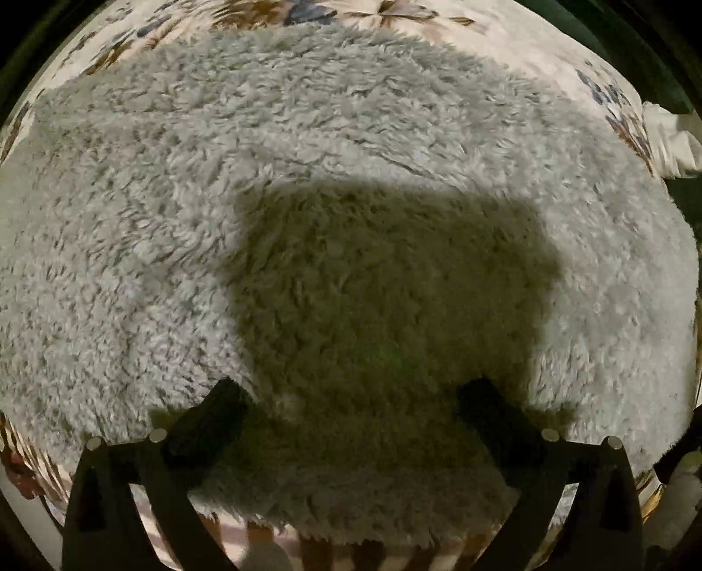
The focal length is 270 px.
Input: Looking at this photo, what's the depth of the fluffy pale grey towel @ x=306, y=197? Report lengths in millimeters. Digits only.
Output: 105
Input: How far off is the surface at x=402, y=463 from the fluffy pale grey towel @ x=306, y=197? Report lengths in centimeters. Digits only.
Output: 12.8
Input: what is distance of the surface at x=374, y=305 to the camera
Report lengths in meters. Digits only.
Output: 0.108
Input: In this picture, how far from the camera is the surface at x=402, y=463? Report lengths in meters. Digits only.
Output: 0.108
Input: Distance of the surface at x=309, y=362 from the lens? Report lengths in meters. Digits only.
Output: 0.107
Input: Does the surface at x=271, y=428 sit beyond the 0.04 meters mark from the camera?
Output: Yep.
